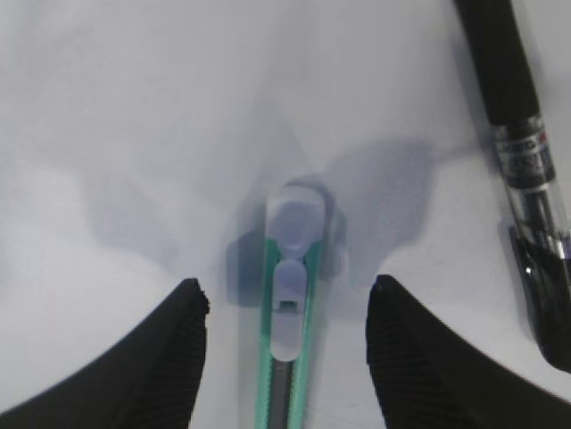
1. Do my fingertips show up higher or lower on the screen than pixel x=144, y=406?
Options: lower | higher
higher
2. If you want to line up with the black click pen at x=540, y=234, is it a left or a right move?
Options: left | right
right
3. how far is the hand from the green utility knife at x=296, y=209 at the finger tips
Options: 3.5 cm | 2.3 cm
2.3 cm
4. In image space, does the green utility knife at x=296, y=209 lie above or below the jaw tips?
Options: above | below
above
